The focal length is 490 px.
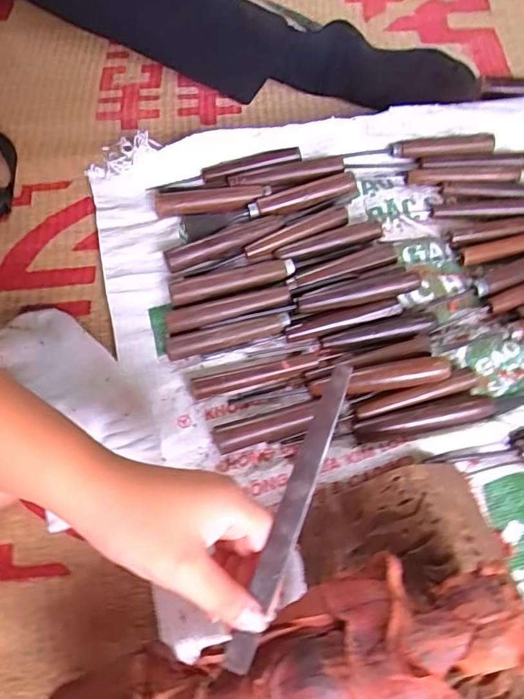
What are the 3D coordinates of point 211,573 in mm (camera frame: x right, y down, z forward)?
(-24, 106, 233)

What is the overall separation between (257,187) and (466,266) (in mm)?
218

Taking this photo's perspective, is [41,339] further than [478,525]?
Yes

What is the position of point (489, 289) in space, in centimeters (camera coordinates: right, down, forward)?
(20.5, -5.4, 44.3)

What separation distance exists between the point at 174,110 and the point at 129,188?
128mm

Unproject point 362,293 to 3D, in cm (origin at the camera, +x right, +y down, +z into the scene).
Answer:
(8.7, -4.9, 42.4)

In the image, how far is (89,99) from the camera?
0.578 m

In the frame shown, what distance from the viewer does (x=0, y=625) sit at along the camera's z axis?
1.095 ft

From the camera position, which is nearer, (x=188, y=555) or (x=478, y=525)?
(x=188, y=555)

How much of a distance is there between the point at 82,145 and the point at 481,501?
20.52 inches

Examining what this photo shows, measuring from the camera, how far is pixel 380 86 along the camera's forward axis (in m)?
0.523

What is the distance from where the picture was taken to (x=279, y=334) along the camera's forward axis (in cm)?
43.0

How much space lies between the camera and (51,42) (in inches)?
25.29

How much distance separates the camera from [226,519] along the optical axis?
241mm

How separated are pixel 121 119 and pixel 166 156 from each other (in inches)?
3.95

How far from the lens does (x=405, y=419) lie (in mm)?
387

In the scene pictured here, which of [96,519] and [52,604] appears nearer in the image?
[96,519]

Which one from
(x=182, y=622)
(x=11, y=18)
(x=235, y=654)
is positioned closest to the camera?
(x=235, y=654)

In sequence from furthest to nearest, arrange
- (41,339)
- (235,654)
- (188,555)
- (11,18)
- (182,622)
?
(11,18) → (41,339) → (182,622) → (235,654) → (188,555)

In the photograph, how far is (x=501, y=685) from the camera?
0.862 ft

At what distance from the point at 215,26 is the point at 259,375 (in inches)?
15.69

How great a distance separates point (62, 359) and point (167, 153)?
9.92 inches

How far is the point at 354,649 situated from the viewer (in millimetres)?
247
